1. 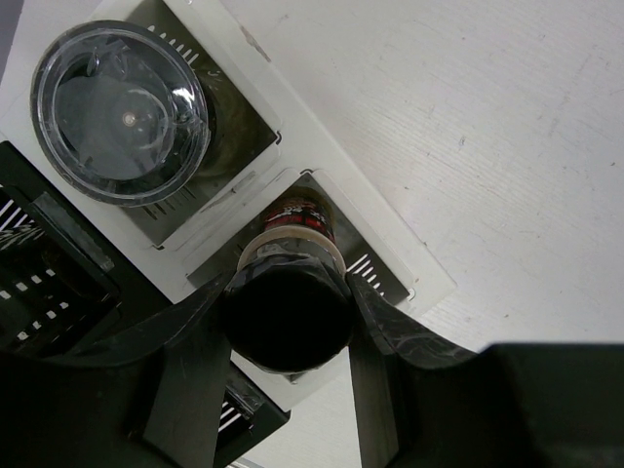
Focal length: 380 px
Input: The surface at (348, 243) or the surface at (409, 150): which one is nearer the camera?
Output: the surface at (348, 243)
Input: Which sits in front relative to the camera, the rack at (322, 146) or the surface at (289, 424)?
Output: the rack at (322, 146)
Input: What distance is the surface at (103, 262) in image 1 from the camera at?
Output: ~7.0 inches
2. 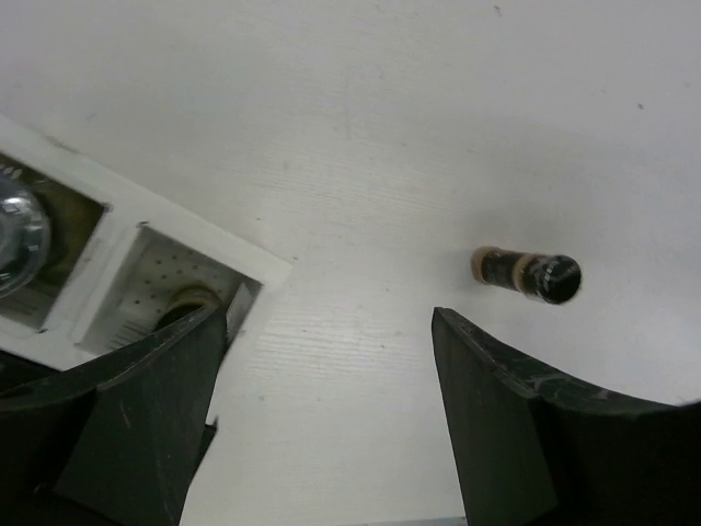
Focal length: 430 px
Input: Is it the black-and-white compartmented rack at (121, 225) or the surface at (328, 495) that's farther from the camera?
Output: the surface at (328, 495)
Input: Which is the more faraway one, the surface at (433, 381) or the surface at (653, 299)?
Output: the surface at (653, 299)
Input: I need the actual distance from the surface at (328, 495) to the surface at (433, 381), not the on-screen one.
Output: ~6.1 inches
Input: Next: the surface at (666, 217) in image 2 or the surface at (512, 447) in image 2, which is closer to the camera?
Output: the surface at (512, 447) in image 2
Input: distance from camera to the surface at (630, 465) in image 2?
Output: ~2.0 inches
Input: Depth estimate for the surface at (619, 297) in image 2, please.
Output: ~19.8 inches
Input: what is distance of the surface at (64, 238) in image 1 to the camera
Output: ~6.9 inches
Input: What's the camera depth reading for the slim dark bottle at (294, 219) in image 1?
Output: ~6.1 inches
